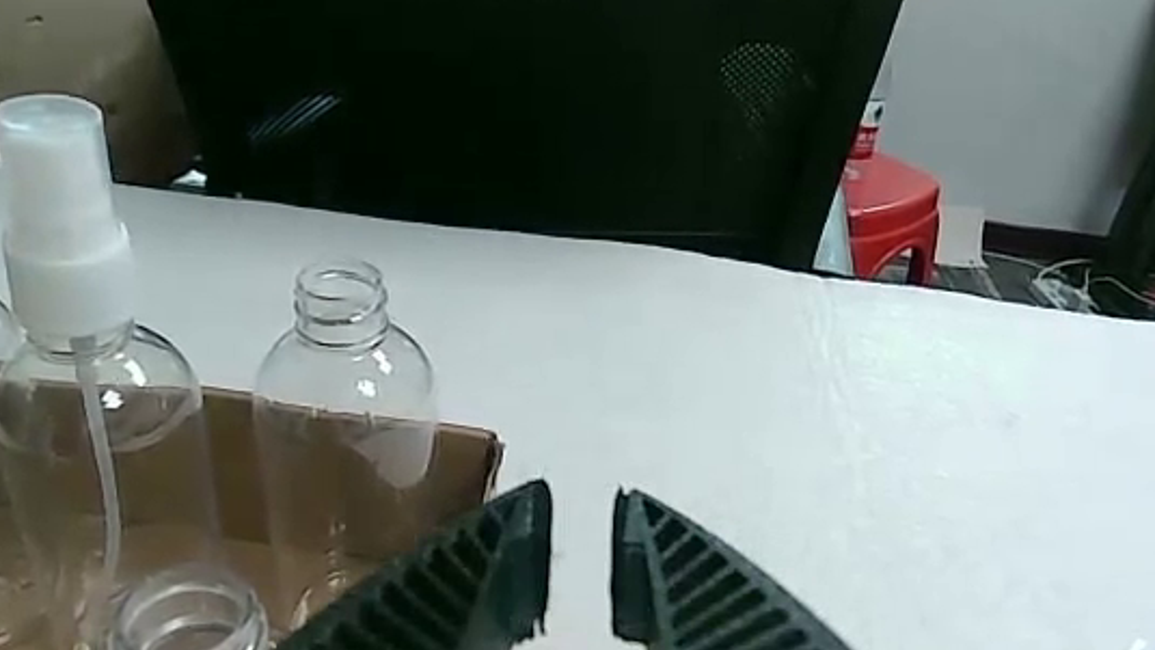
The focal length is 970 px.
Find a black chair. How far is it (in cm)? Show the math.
Pixel: (525, 37)
Opposite edges: (167, 56), (884, 56)
Span in pixels = 884 - 167 = 717 px
Real span ≈ 46.5 cm
Depth = focal length * real span / span in pixels = 970 * 46.5 / 717 = 62.9 cm
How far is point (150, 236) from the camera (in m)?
0.477
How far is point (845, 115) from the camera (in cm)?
59.1
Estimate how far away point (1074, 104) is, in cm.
221.2
